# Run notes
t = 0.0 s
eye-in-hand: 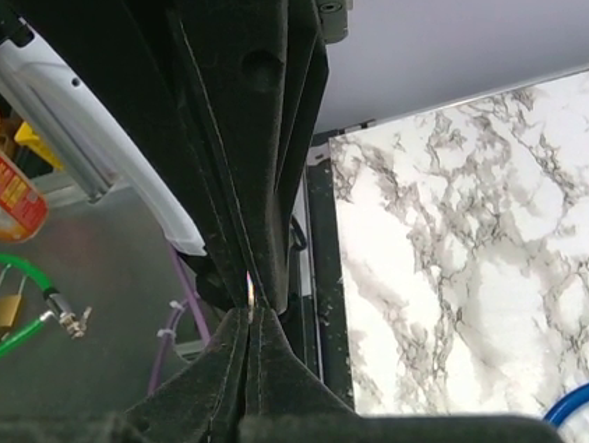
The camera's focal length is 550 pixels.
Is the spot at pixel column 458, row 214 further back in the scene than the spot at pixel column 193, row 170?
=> Yes
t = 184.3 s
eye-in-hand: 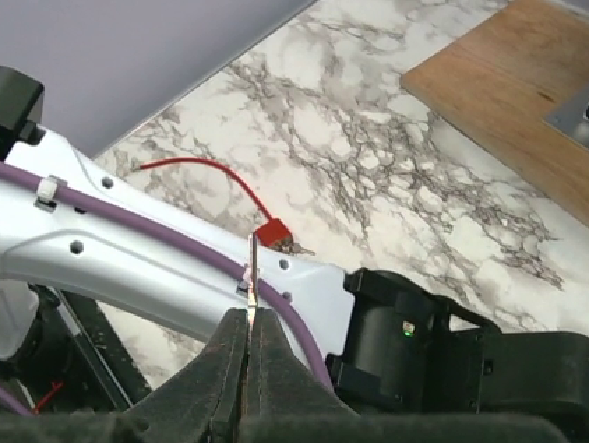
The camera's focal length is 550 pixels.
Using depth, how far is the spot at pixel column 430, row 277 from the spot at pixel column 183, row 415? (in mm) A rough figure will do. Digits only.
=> 521
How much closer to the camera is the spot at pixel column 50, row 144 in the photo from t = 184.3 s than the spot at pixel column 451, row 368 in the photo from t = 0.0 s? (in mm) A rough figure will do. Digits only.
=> 216
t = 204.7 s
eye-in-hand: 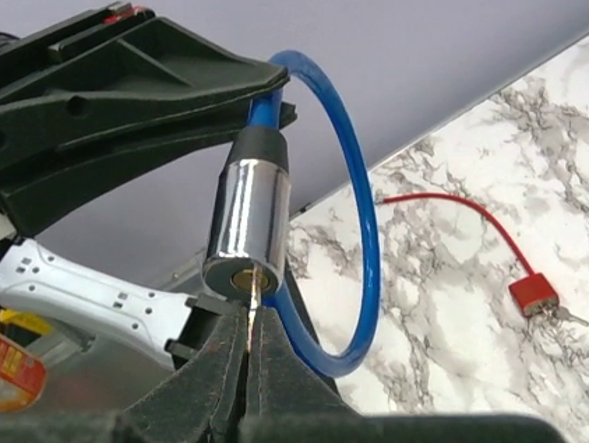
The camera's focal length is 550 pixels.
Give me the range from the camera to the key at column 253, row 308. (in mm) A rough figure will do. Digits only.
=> 144
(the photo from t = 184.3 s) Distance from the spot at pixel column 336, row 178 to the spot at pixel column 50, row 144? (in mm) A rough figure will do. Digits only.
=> 457
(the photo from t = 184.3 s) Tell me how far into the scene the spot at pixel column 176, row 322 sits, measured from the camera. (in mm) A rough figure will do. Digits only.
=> 253
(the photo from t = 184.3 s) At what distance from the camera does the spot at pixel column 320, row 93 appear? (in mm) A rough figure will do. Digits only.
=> 754
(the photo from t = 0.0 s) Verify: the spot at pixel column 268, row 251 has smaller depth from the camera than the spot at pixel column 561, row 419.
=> Yes
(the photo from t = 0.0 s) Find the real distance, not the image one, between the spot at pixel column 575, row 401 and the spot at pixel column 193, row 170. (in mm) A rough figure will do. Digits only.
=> 388
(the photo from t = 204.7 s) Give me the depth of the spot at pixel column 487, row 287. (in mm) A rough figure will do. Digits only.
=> 549
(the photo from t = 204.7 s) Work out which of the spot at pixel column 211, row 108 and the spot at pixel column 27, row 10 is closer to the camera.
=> spot at pixel column 211, row 108
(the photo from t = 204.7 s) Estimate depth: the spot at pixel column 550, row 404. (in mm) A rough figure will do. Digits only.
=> 447
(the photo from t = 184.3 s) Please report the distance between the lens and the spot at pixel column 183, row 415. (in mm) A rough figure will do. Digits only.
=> 77
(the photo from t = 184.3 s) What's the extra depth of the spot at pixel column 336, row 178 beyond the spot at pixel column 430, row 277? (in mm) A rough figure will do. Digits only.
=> 96
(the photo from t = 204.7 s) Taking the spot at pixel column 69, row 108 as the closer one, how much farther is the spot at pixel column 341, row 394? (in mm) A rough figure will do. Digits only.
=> 337
